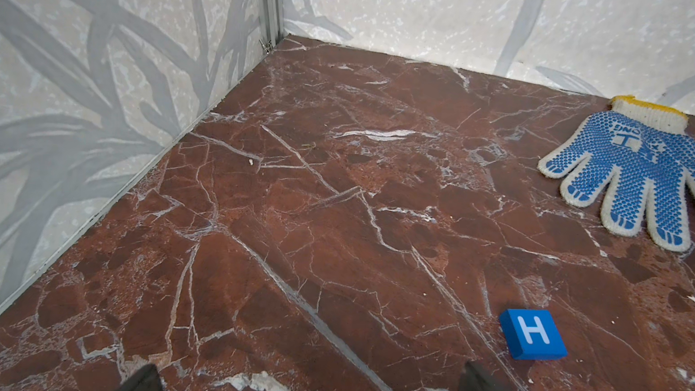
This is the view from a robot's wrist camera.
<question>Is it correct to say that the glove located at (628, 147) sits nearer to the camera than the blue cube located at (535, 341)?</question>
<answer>No</answer>
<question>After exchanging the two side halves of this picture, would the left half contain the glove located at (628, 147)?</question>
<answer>Yes</answer>
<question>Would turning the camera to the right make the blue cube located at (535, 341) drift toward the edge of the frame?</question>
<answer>No</answer>
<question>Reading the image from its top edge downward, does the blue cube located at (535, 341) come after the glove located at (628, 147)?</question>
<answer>Yes</answer>
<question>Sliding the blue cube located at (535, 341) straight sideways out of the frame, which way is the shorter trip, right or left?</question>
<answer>Right</answer>
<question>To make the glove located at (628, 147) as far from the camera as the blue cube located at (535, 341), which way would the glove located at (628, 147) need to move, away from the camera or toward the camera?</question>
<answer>Toward the camera</answer>
